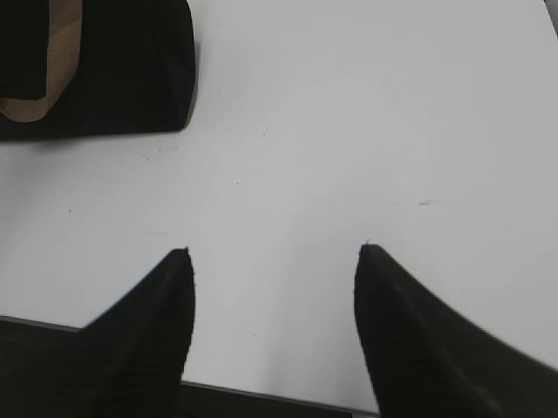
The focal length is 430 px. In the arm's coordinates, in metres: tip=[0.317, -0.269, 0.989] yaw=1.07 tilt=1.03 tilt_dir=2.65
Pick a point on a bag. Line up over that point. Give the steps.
Bag: pixel (113, 70)
Spot straight below the gripper: (277, 409)
Error right in the picture ≈ -0.145 m
Error up in the picture ≈ 0.271 m
Picture right, in the arm's axes = (cos(yaw), sin(yaw)) = (cos(1.07), sin(1.07)) = (0.480, 0.877)
Picture up, in the arm's axes = (-sin(yaw), cos(yaw)) = (-0.877, 0.480)
Move = error right * picture right + error up * picture up = -0.145 * (0.480, 0.877) + 0.271 * (-0.877, 0.480) = (-0.307, 0.003) m
New position = tip + move = (0.317, -0.269) + (-0.307, 0.003) = (0.010, -0.266) m
Length of the move = sqrt((-0.307)^2 + 0.003^2) = 0.307 m
Lined up before the move (within 0.02 m)? 0.307 >= 0.02, so no
